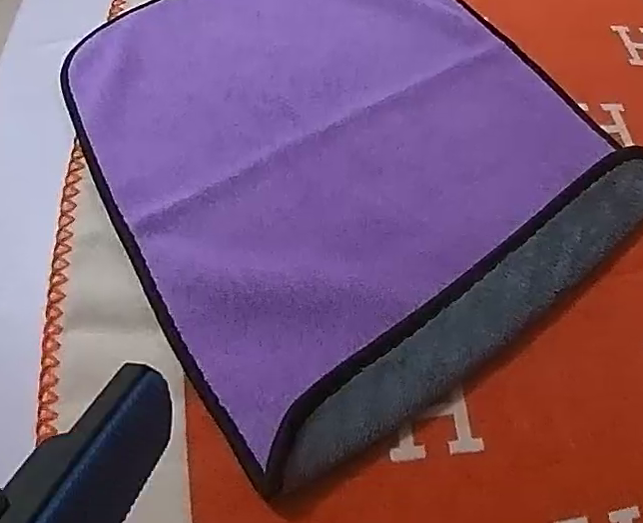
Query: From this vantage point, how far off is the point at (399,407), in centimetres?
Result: Roughly 27.9 centimetres.
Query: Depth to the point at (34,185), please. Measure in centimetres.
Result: Roughly 35.8 centimetres.
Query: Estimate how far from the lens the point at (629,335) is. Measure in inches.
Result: Roughly 11.9 inches.
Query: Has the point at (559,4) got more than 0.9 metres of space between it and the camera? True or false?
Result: False.
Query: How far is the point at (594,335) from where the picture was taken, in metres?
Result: Roughly 0.305 metres.
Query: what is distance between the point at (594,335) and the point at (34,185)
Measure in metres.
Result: Roughly 0.343 metres.
